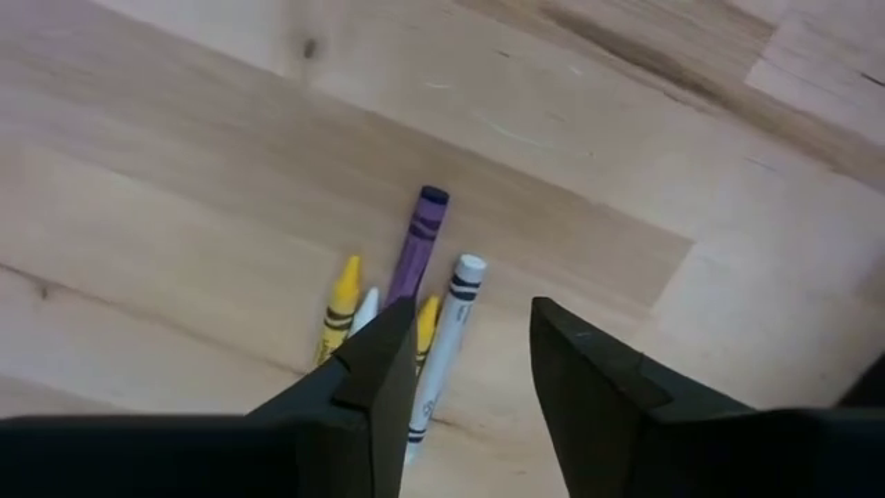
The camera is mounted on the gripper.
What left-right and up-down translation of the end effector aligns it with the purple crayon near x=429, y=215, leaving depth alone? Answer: left: 0.014 m, up: 0.019 m
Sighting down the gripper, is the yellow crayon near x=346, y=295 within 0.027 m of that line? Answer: no
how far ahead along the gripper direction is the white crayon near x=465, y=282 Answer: about 0.031 m
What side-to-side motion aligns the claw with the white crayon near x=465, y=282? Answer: left: 0.003 m
